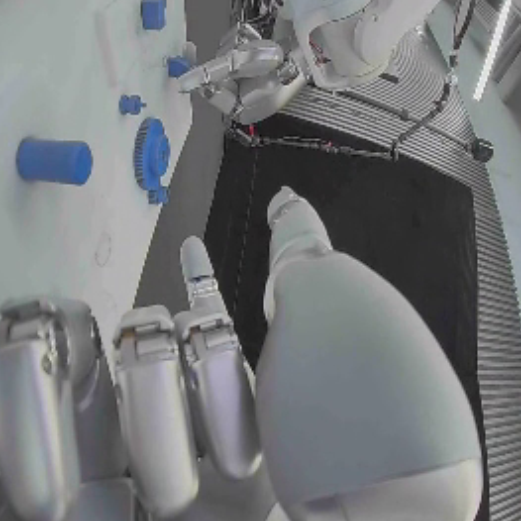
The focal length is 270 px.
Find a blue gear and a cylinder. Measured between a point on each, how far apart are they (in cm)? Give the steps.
Blue gear: at (153, 149), depth: about 23.7 cm
Cylinder: at (60, 167), depth: about 8.6 cm
Gap in the image plane: about 7.5 cm
Depth gap = 23.7 - 8.6 = 15.1 cm
Distance = sqrt(gap in the image plane^2 + depth gap^2) = sqrt(7.5^2 + 15.1^2) = 16.9 cm
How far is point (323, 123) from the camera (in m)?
1.099
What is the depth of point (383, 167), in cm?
117.3
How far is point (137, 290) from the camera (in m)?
0.285
